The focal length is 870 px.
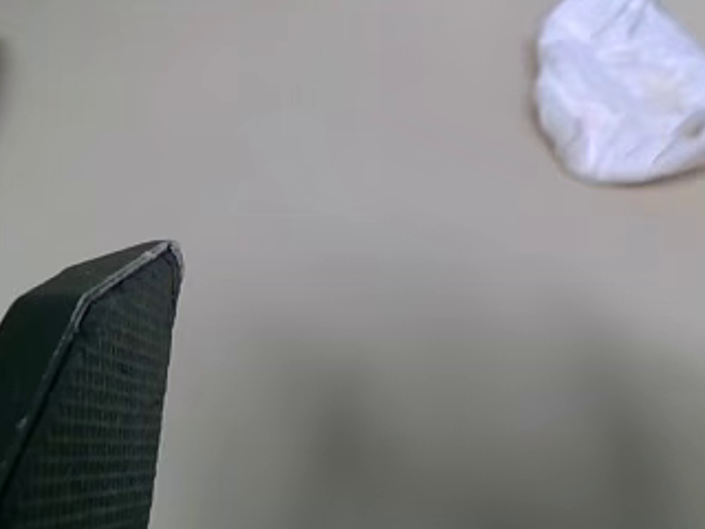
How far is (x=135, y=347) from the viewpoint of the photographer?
87 millimetres

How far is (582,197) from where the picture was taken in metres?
0.221

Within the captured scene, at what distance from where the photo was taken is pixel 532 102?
24.8 centimetres

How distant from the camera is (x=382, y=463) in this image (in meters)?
0.150

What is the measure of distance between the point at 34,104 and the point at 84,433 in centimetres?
17.0

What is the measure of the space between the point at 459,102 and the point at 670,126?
5.7cm

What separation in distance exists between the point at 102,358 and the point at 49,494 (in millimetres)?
14

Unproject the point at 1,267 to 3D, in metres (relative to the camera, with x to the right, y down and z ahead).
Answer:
(-0.075, 0.001, 0.187)

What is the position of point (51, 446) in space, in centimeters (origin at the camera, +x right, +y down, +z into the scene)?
(-2.3, 1.4, 6.6)

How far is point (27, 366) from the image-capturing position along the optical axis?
0.224ft

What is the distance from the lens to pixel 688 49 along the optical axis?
24.2cm

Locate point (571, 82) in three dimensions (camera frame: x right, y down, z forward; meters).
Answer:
(0.060, -0.050, 0.234)

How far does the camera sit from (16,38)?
240 mm

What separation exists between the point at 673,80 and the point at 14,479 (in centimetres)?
21.8

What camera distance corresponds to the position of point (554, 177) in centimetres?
22.6

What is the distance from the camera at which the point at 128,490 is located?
0.083 metres

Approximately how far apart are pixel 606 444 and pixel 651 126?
0.374 feet
